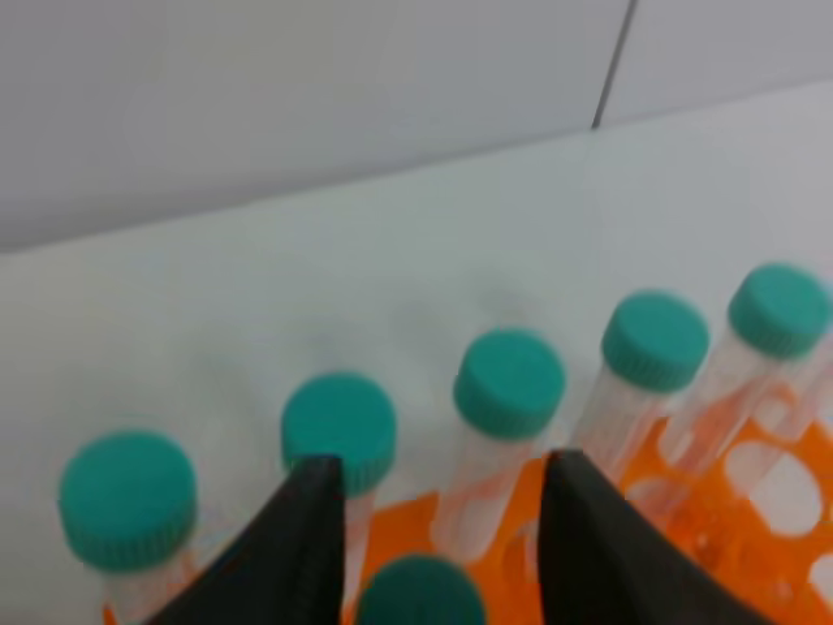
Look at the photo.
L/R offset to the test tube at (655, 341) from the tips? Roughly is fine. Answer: Right 4 cm.
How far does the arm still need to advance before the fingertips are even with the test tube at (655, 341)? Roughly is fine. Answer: About 4 cm.
